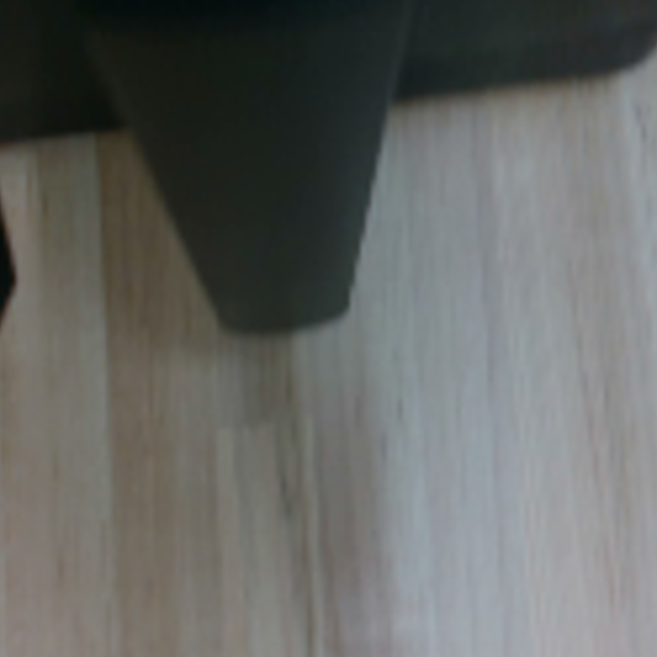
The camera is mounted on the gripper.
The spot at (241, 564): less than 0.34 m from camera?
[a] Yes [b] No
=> [a]
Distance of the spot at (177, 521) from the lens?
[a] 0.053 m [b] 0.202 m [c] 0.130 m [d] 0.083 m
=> [b]
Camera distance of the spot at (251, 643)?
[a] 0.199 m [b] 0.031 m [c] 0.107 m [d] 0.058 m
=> [a]
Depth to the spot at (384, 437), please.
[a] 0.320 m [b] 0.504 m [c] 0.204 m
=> [c]
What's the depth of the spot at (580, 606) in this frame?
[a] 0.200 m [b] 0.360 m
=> [a]
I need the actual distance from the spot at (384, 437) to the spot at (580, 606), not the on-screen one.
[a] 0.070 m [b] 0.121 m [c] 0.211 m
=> [a]
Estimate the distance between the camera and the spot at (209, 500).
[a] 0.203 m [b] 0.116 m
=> [a]
